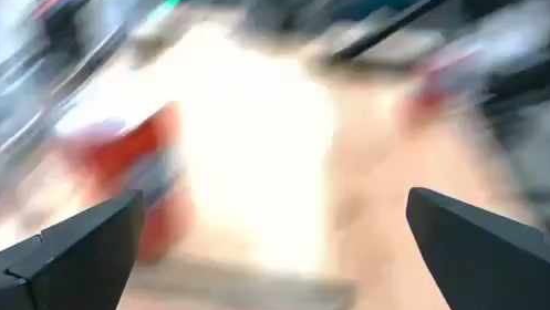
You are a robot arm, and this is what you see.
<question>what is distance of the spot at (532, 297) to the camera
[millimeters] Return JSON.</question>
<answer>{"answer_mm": 71}</answer>
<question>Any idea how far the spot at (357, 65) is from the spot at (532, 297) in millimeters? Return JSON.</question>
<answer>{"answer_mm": 753}</answer>
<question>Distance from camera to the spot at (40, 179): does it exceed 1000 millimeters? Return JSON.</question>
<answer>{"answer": false}</answer>
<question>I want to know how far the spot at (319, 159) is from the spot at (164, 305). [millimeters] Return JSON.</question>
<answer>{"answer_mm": 303}</answer>
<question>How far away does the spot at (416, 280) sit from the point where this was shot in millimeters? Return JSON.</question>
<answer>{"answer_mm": 437}</answer>
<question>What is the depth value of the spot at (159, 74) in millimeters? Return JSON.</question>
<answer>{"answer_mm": 678}</answer>
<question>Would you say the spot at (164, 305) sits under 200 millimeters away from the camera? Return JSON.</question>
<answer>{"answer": false}</answer>
